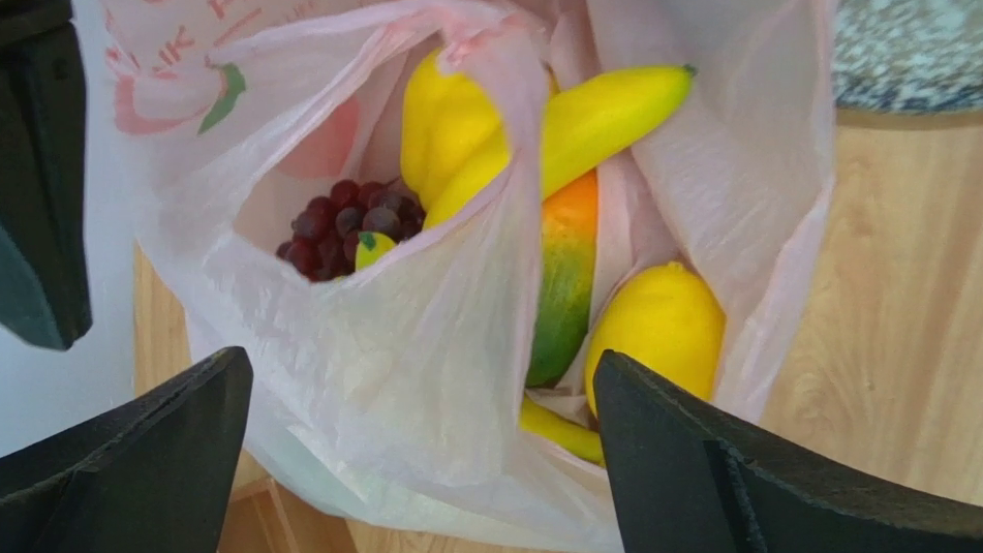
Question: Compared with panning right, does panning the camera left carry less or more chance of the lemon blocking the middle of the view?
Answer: Less.

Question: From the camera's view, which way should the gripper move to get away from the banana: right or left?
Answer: Left.

